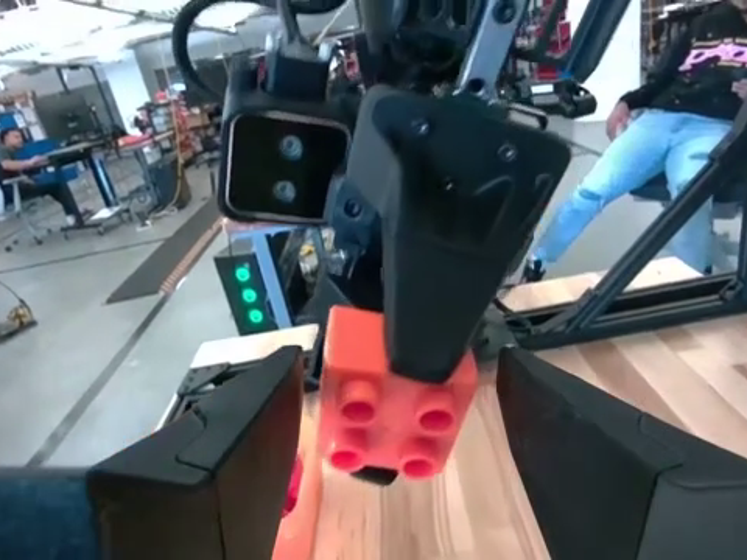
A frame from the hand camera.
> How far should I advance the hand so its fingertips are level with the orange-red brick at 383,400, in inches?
Roughly 0.3 inches ahead of the tips.
